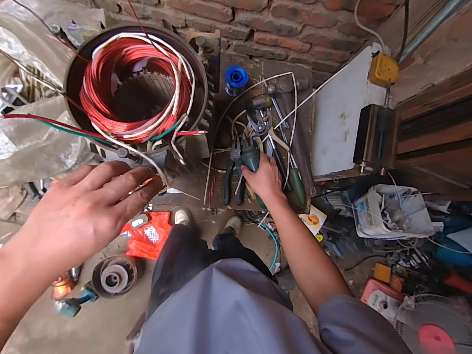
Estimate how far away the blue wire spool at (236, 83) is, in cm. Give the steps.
Opposite edges: (234, 65), (234, 97)
True size parallel to the image plane ≈ 9.5 cm
Size in pixels = 97 - 65 = 32 px
Focal length ≈ 200 px
Distance = focal length * true size / size in pixels = 200 * 9.5 / 32 = 59.4 cm
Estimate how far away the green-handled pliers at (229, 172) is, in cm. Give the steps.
Opposite edges: (239, 138), (224, 204)
True size parallel to the image plane ≈ 19.4 cm
Size in pixels = sqrt((239 - 224)^2 + (204 - 138)^2) = 68 px
Distance = focal length * true size / size in pixels = 200 * 19.4 / 68 = 57.1 cm
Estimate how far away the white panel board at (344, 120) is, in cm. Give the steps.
Opposite edges: (362, 50), (356, 176)
True size parallel to the image plane ≈ 40.3 cm
Size in pixels = sqrt((362 - 356)^2 + (176 - 50)^2) = 126 px
Distance = focal length * true size / size in pixels = 200 * 40.3 / 126 = 64.0 cm
